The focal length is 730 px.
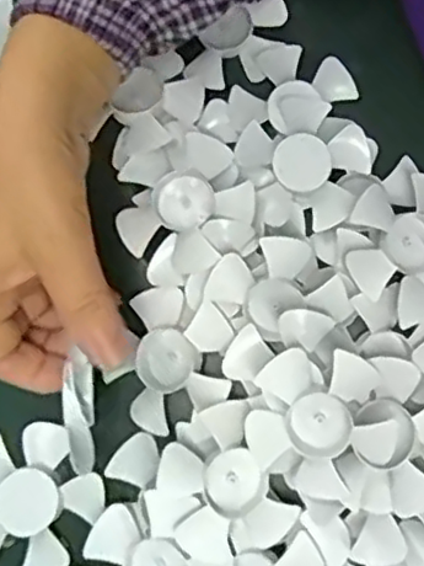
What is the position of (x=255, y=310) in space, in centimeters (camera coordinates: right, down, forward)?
(2.3, 1.4, 38.7)

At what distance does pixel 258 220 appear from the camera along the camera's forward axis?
1.292 ft

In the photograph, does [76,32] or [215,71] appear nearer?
[76,32]

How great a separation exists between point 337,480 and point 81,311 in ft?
0.492

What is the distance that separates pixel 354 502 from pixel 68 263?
17.9cm

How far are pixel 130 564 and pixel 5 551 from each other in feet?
0.218

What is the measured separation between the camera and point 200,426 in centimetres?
39.8

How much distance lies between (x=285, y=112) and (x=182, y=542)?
0.223 metres

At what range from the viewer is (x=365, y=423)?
36.6 cm

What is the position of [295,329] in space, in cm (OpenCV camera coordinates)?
(4.3, 2.3, 37.4)

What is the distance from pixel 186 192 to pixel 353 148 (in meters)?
0.094

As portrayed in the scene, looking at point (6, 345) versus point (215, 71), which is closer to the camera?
point (6, 345)

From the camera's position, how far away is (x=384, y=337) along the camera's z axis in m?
0.383

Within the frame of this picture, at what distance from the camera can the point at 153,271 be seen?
402 millimetres

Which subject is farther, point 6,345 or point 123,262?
point 123,262

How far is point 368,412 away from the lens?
0.369m

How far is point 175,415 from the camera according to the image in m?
0.407

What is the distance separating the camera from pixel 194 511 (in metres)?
0.384

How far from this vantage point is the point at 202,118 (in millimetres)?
405

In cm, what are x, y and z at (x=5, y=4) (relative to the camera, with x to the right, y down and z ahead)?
(-11.5, -15.5, 40.4)

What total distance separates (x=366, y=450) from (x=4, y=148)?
0.222 meters
